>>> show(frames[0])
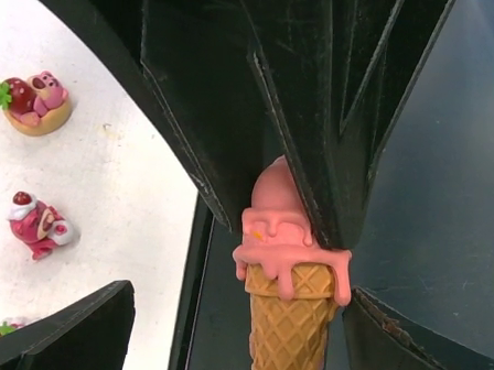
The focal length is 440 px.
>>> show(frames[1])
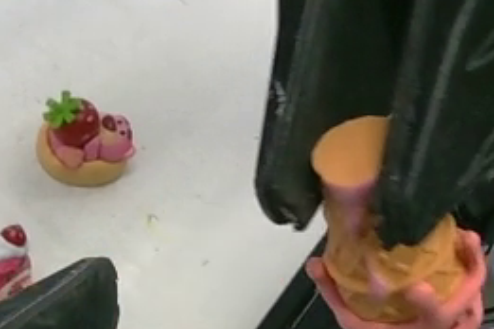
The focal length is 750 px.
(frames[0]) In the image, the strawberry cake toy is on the left.
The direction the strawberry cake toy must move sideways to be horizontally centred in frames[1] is right.
